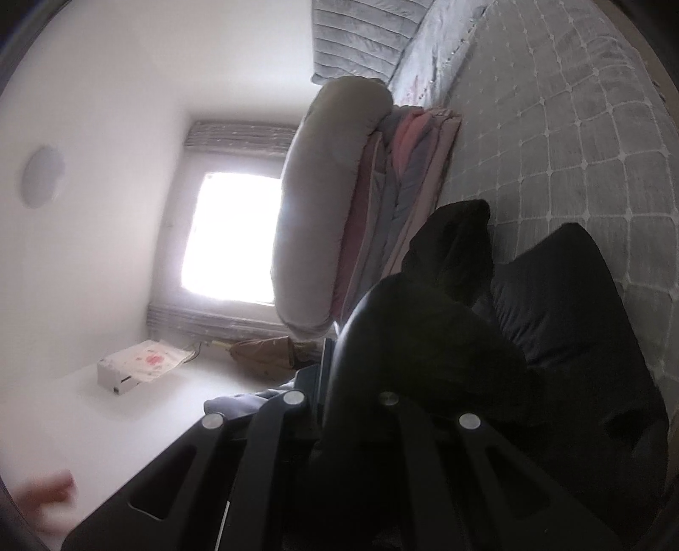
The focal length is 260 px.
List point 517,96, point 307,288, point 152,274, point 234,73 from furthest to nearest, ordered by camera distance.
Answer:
1. point 152,274
2. point 234,73
3. point 307,288
4. point 517,96

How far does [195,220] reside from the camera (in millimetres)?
2604

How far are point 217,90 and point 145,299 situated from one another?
2.410m

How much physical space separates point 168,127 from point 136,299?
6.198 feet

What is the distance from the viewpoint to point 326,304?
3.049ft

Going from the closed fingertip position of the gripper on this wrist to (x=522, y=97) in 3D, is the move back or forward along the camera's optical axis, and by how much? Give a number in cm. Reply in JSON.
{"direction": "forward", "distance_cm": 16.9}

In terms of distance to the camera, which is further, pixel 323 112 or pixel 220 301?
pixel 220 301

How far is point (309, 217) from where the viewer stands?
740 millimetres

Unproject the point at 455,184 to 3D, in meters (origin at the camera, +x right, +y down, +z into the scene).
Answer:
(0.289, -0.250, 0.582)

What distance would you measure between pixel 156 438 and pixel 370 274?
4.973 feet

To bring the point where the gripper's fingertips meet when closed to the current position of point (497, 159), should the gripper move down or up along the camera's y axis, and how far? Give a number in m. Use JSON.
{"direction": "up", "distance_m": 0.279}

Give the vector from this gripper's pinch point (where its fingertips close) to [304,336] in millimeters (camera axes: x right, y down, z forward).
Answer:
(-135, 162, 824)

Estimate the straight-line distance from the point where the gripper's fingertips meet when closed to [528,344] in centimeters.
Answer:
17.0

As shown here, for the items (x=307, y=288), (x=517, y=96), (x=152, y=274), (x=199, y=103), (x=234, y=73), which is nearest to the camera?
(x=517, y=96)

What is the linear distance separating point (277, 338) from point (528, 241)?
7.725 ft

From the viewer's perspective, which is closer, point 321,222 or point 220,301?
point 321,222

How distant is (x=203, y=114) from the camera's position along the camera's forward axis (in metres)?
2.319

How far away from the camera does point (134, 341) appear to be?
7.103 ft

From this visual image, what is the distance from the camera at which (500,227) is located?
15.49 inches

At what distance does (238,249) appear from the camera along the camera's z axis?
105.76 inches

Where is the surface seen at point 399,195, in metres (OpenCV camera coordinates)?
(0.171, -0.258, 0.725)

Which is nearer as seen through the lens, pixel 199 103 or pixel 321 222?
pixel 321 222

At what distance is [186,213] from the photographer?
8.474 ft

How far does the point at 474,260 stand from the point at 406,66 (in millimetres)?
1532

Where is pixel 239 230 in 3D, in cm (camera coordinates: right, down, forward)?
(-111.3, -57.9, 268.2)

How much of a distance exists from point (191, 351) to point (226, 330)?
457 millimetres

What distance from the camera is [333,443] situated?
0.069 meters
